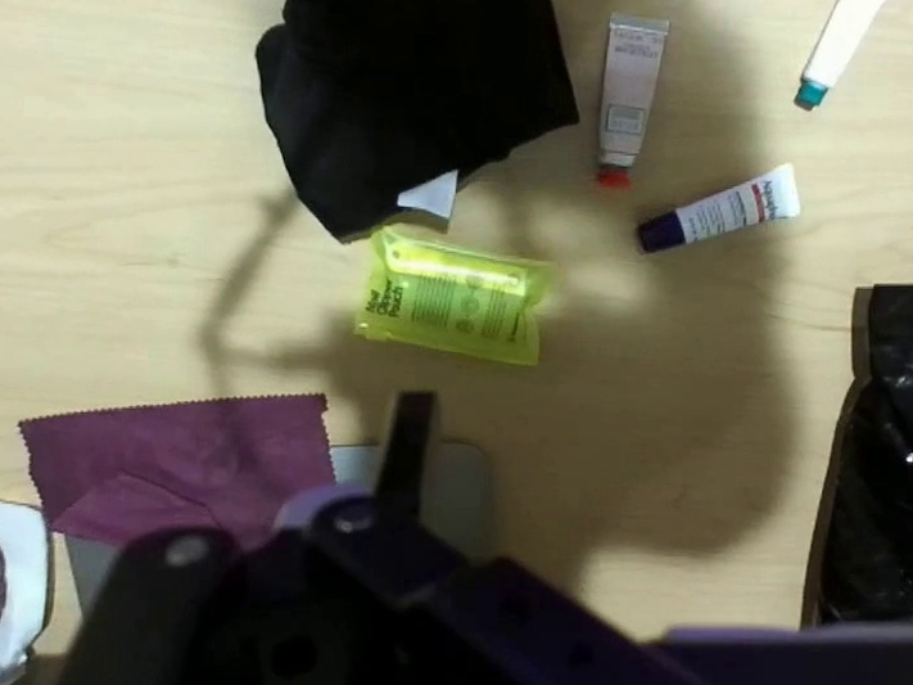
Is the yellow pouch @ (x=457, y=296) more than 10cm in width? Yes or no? No
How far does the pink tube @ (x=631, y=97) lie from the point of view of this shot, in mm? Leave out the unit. 450
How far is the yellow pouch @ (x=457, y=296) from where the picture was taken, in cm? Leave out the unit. 48.1
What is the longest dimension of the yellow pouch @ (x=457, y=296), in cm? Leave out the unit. 8.8
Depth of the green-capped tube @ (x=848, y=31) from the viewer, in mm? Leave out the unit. 454
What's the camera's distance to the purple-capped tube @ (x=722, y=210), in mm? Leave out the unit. 474
